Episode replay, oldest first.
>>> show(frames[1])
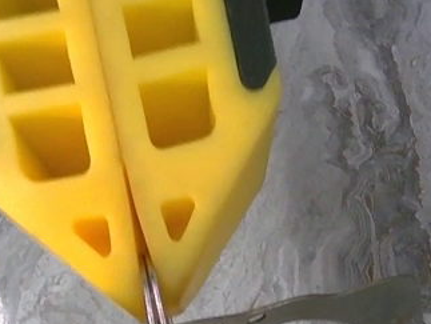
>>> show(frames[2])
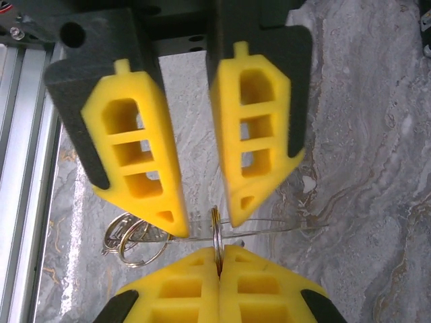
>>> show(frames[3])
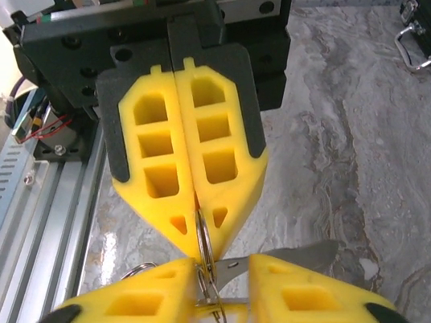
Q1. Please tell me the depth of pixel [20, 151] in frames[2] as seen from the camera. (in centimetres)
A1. around 28.1 cm

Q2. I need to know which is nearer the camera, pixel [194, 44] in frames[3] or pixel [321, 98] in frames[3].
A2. pixel [194, 44] in frames[3]

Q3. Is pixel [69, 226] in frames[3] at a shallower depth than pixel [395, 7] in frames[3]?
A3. yes

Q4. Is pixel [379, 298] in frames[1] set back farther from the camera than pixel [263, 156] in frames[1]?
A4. yes

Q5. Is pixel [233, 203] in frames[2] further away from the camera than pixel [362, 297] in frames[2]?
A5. no

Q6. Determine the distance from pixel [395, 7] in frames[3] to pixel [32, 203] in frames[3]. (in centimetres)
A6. around 73.6 cm

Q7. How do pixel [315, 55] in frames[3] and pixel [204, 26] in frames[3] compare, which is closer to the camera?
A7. pixel [204, 26] in frames[3]

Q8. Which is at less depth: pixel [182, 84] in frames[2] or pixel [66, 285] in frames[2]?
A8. pixel [66, 285] in frames[2]

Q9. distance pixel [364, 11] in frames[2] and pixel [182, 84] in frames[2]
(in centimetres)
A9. around 31.2 cm

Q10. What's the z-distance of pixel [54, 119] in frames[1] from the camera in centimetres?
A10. around 7.8 cm

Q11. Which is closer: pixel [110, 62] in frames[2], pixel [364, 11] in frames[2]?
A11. pixel [110, 62] in frames[2]

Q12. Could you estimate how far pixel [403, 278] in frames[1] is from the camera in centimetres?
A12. around 32.1 cm

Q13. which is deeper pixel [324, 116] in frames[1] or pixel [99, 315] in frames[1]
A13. pixel [324, 116] in frames[1]

